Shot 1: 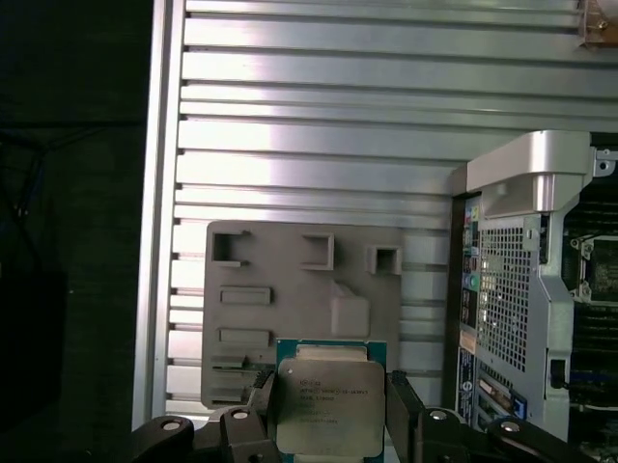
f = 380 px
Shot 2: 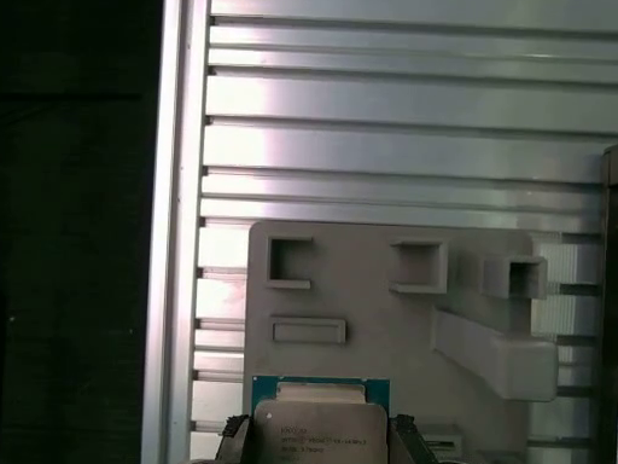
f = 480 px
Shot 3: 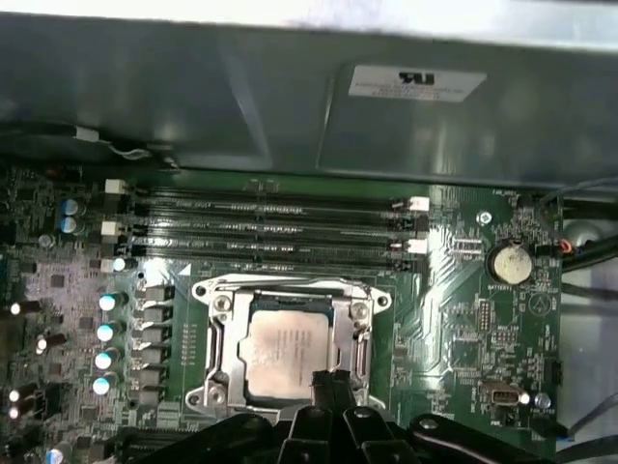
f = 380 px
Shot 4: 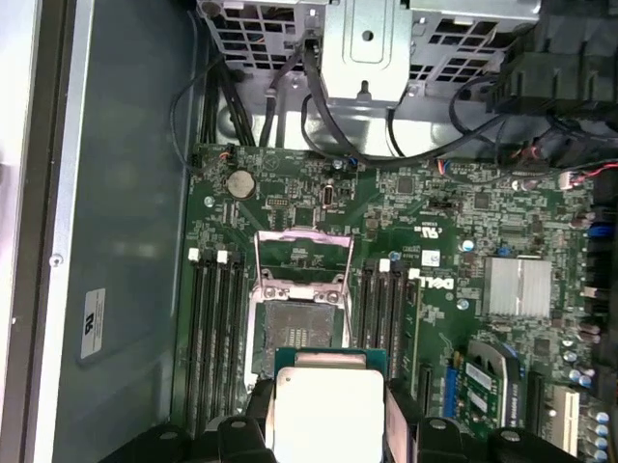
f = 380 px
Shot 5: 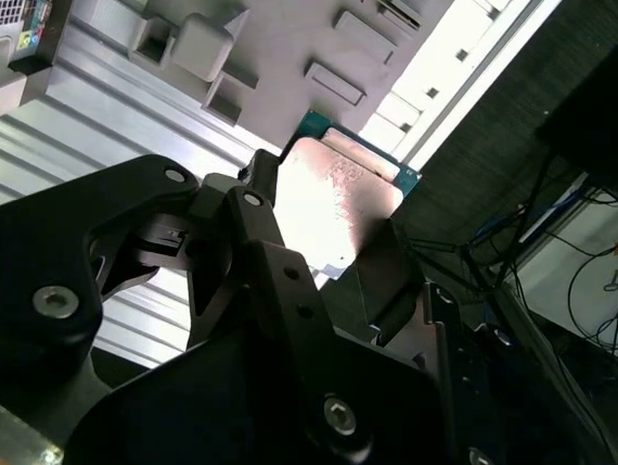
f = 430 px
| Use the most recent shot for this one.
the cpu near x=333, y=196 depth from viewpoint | 14.6 cm |
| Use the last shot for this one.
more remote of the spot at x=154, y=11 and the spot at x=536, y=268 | the spot at x=536, y=268 |
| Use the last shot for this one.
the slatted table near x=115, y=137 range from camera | 41.8 cm |
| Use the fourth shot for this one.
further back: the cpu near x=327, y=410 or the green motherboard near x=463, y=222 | the green motherboard |
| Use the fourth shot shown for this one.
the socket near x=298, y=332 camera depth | 28.3 cm |
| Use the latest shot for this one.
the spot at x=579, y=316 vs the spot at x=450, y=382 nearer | the spot at x=450, y=382 |
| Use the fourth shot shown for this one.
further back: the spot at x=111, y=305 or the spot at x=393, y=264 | the spot at x=393, y=264 |
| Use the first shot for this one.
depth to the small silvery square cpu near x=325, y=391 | 15.0 cm |
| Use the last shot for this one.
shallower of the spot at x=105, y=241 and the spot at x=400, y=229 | the spot at x=105, y=241 |
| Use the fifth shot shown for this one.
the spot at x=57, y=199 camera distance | 8.0 cm |
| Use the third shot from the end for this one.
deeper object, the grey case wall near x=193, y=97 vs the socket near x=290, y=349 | the socket |
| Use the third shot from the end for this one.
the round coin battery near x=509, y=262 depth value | 20.1 cm |
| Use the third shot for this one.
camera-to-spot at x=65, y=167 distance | 20.2 cm |
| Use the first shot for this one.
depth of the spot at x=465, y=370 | 40.8 cm |
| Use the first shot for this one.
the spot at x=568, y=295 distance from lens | 26.0 cm |
